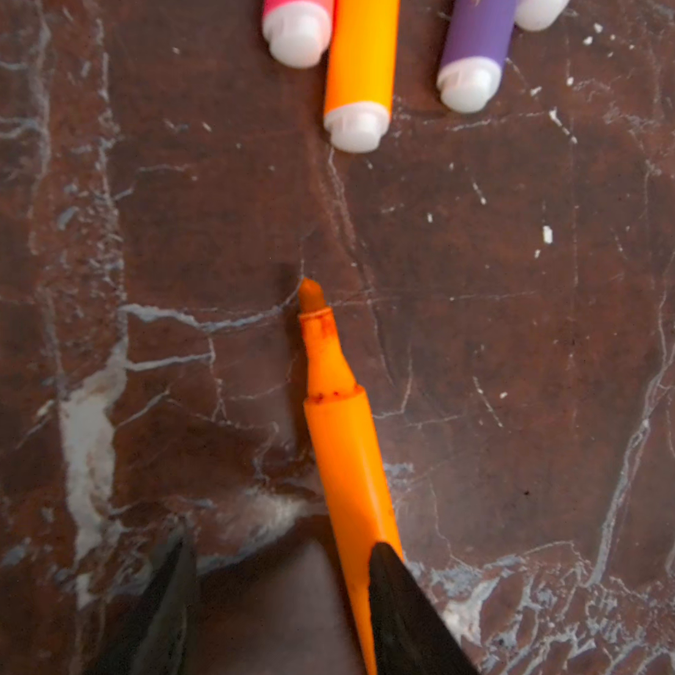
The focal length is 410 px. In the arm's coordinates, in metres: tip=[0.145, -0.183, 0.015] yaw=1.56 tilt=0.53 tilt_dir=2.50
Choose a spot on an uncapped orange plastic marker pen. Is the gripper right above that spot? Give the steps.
Uncapped orange plastic marker pen: at (338, 437)
Spot straight below the gripper: (266, 548)
Gap right in the picture ≈ 0.012 m
Gap up in the picture ≈ 0.029 m
Picture right, in the arm's axes = (cos(yaw), sin(yaw)) = (cos(1.56), sin(1.56)) = (0.011, 1.000)
Picture up, in the arm's axes = (-sin(yaw), cos(yaw)) = (-1.000, 0.011)
Move = gap right · picture right + gap up · picture up = 0.012 · (0.011, 1.000) + 0.029 · (-1.000, 0.011) = (-0.029, 0.012) m
New position = tip + move = (0.145, -0.183) + (-0.029, 0.012) = (0.116, -0.171) m
Distance to move = √((-0.029)² + 0.012²) = 0.031 m
Lined up (within 0.02 m)? 0.031 ≥ 0.02, so no
